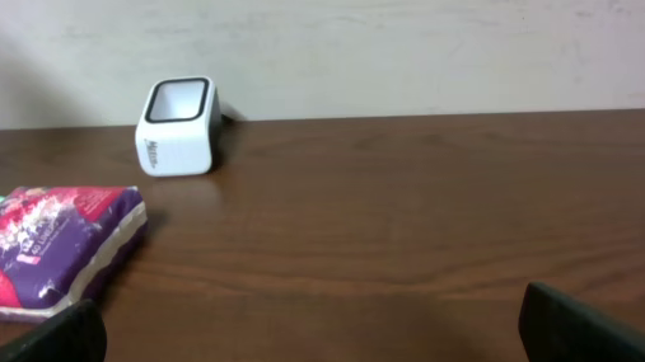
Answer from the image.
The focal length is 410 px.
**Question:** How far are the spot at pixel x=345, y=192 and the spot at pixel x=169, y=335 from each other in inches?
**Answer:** 8.8

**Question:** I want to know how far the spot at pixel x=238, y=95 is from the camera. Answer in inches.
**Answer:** 23.8

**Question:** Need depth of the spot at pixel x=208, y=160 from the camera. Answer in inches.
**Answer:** 19.0

